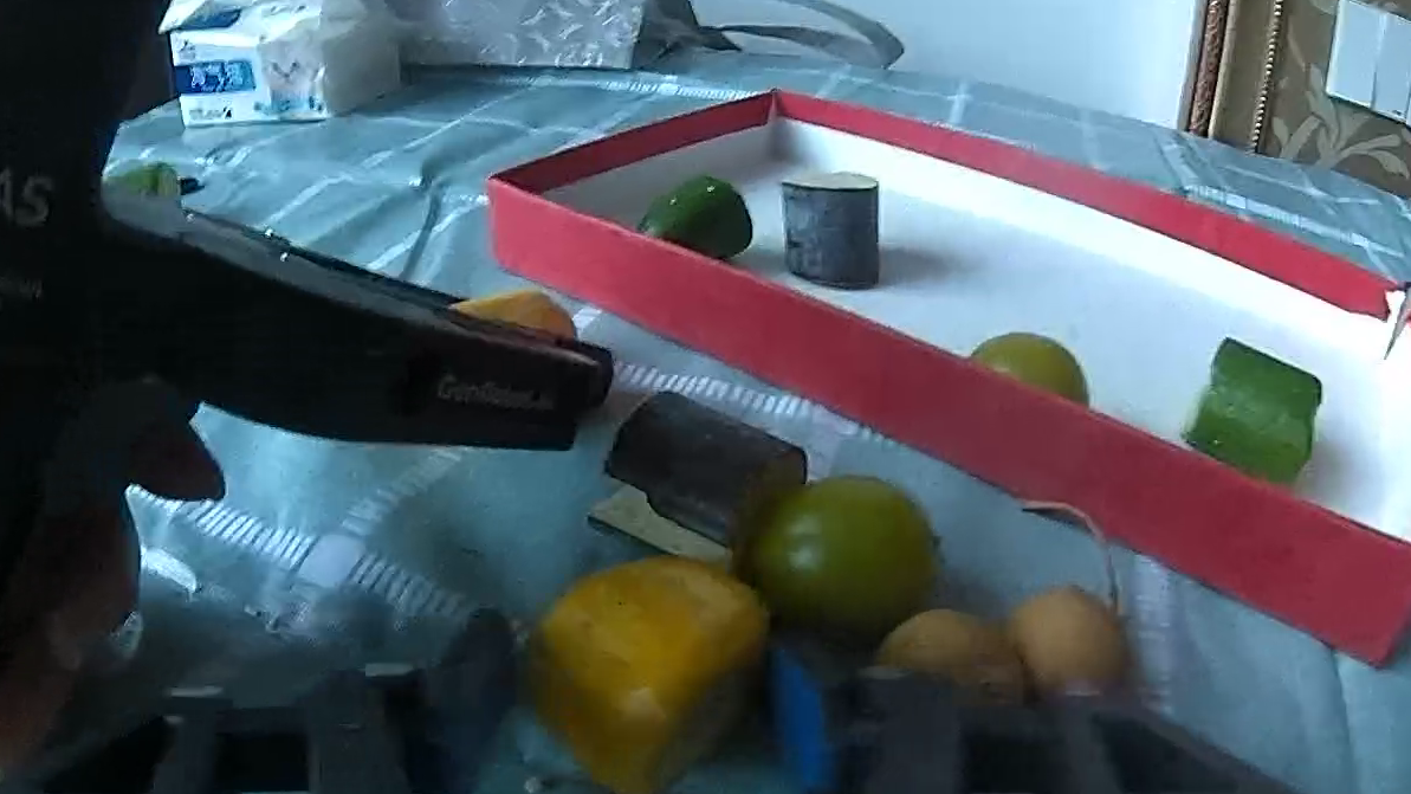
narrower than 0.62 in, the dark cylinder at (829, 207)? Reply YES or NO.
NO
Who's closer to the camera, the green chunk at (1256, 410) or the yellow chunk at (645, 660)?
The yellow chunk is in front.
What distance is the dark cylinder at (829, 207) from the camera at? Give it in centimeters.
Roughly 28.8 cm.
